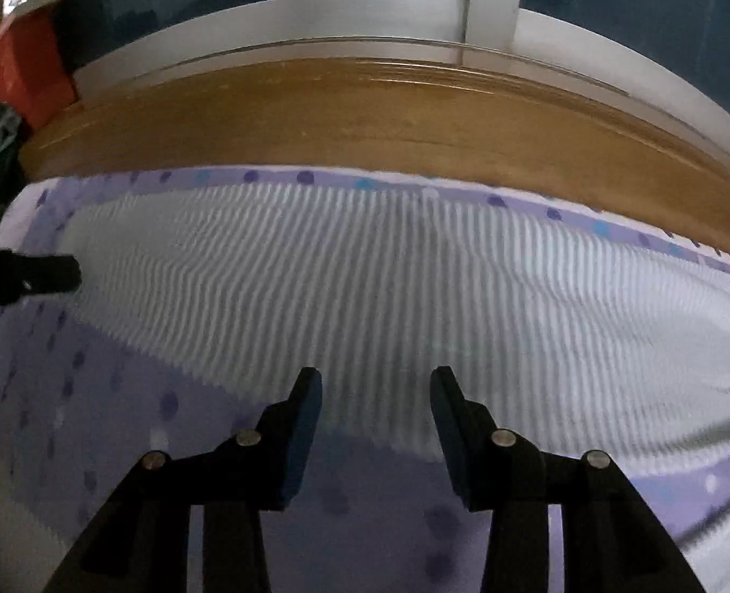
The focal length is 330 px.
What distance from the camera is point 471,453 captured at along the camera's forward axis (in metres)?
0.075

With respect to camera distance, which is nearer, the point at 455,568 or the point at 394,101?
the point at 455,568

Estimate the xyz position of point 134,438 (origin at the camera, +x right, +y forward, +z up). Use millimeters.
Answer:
(-102, 110, -63)

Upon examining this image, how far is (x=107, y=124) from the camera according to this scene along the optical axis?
195mm

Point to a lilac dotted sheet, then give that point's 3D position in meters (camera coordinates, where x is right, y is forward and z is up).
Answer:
[114,414], at (-0.118, 0.115, -0.056)

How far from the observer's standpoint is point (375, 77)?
154 mm

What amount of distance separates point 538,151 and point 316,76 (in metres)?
0.137

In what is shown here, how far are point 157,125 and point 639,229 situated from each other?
0.359m

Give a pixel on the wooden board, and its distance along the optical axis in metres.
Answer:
[393,113], 0.169 metres

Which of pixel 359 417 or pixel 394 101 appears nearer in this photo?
pixel 359 417

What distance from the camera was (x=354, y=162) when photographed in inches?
7.72

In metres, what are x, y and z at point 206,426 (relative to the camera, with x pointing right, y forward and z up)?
(-0.064, 0.116, -0.053)

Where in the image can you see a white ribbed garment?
[366,279]

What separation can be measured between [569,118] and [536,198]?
5.6cm

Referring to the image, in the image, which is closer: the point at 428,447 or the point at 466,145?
the point at 428,447

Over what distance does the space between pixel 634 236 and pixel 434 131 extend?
14.5cm

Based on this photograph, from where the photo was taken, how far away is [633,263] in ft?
0.464

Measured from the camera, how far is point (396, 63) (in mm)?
146

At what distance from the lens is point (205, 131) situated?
0.643ft

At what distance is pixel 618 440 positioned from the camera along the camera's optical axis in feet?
0.311
